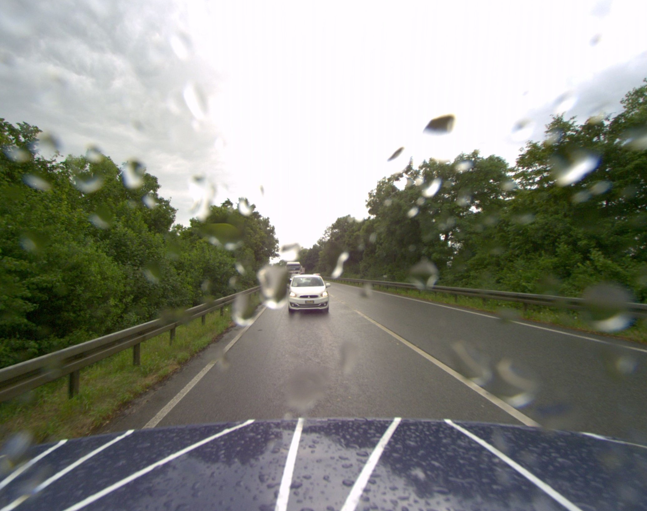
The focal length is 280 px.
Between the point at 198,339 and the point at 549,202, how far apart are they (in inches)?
656

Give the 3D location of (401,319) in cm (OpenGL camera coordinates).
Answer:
(263, -223, -999)

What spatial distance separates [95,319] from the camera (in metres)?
5.53

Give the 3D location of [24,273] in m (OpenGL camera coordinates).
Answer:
(-4.81, -0.28, -4.18)

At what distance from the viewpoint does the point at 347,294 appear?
20.8 metres

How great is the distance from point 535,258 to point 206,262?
15219mm

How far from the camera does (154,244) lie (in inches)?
431

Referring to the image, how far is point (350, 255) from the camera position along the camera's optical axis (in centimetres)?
5394

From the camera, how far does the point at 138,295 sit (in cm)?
778

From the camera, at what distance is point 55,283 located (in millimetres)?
4659

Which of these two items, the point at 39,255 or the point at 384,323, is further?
the point at 384,323

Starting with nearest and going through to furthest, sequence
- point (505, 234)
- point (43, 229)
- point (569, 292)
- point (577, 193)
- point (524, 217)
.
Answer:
1. point (43, 229)
2. point (569, 292)
3. point (577, 193)
4. point (524, 217)
5. point (505, 234)

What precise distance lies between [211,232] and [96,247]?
2000cm

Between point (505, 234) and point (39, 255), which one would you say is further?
point (505, 234)

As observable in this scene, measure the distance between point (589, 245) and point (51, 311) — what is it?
15588 mm

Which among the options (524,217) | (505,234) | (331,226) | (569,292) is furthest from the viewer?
(331,226)

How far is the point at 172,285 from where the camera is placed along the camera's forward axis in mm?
9297

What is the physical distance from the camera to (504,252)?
1527 centimetres

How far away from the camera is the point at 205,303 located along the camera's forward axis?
42.1 feet

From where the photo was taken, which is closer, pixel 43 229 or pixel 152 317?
pixel 43 229

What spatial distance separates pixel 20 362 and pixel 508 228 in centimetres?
1923

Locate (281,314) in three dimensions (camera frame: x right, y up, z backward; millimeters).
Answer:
(-1779, -2407, -11423)

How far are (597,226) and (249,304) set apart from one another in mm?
15413
